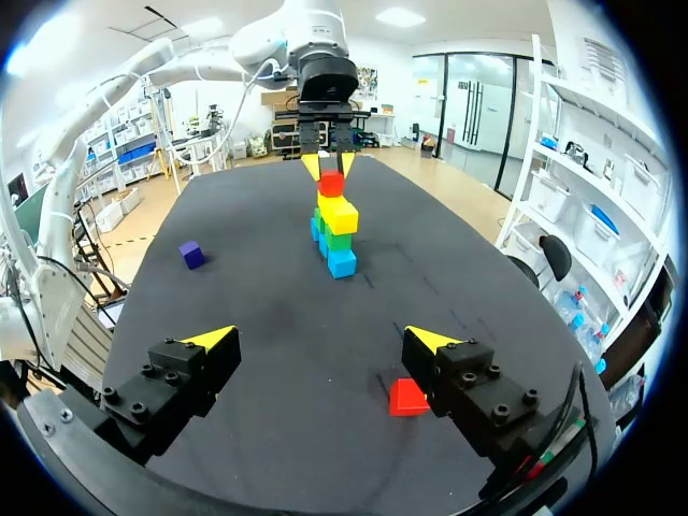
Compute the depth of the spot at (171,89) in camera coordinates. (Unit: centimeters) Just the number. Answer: 252.8
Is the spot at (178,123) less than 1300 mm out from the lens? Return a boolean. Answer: False
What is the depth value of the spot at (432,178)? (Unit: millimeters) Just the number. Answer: 2916
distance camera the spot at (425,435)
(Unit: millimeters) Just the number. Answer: 142
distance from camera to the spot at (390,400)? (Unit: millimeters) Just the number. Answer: 175
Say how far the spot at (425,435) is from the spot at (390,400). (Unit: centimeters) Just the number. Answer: 5.3
